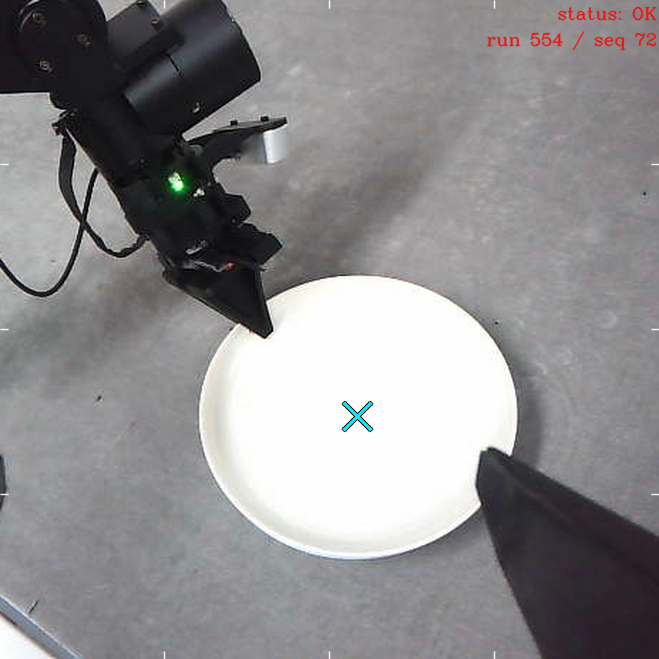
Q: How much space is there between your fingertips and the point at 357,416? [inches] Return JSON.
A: {"value_in": 13.2}
